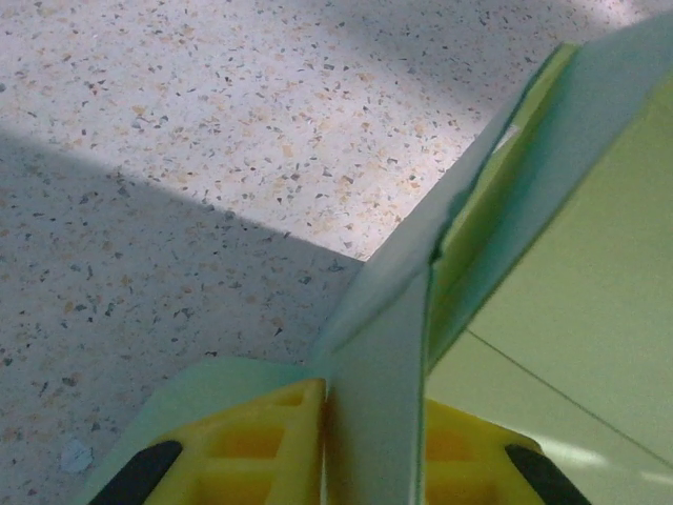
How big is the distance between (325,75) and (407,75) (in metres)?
0.040

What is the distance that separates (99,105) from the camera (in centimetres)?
14.7

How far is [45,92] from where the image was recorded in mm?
144

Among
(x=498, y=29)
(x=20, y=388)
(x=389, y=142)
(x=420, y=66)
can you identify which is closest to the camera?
(x=20, y=388)

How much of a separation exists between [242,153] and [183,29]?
6.3cm

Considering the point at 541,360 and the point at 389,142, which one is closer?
the point at 541,360

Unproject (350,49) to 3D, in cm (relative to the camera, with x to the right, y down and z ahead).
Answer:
(0.6, -9.2, 18.6)

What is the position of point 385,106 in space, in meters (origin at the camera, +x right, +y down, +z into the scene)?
(0.021, -0.063, 0.179)

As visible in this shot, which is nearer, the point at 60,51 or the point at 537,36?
the point at 60,51

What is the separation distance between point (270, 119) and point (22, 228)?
92 mm

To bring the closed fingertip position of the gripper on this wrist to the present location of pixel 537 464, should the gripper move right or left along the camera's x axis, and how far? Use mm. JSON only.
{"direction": "right", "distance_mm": 27}

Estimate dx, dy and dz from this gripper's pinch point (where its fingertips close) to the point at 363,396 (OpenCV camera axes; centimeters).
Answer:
(0.3, -0.9, -2.1)

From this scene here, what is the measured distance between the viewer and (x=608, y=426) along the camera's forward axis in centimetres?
14.4

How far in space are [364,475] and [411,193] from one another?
122 mm

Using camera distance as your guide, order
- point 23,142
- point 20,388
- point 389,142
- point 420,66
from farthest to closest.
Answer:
point 420,66
point 389,142
point 23,142
point 20,388

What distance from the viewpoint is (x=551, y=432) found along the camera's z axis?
5.46 inches

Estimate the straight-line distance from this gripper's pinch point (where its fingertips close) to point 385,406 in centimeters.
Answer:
3.2

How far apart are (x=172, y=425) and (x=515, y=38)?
241 millimetres

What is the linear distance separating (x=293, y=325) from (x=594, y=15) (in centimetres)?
26.1

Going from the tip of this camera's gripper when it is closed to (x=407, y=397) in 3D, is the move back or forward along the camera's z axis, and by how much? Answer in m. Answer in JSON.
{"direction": "back", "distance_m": 0.035}

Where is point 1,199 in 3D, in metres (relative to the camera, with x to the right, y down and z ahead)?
(-0.106, -0.017, 0.128)

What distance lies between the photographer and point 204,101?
6.21 inches

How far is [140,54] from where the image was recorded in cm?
15.8

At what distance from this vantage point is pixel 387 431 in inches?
2.43

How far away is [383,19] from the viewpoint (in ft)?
0.650

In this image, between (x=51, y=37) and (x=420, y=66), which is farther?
(x=420, y=66)

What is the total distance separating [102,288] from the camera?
0.125 m
